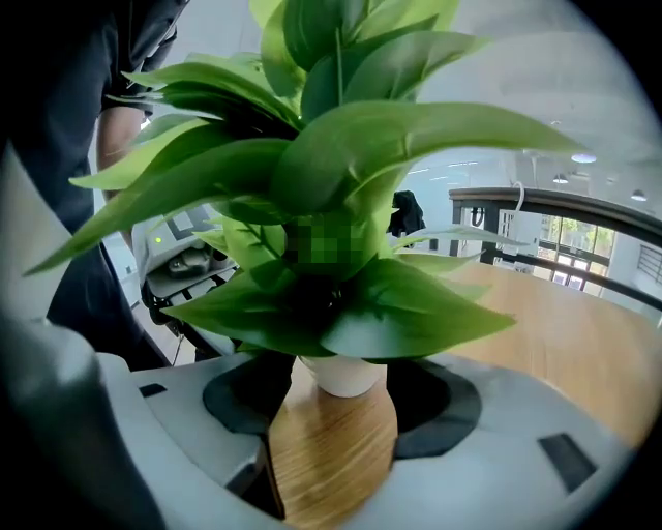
How far off is the spot at column 196, row 256 from whoever took this picture in cm? A rough figure will do. Number only.
Answer: 11
What's the depth to the spot at column 204, row 265 in cm? A rough figure will do. Number only.
Answer: 12
How far into the scene is the spot at column 206, row 275, counting from the camera in cm? A rough figure will do. Number only.
Answer: 13
I'm wondering how far the spot at column 196, row 256 is from the spot at column 204, row 265. Use cm. A rough figure will do. Number only.
Answer: 1
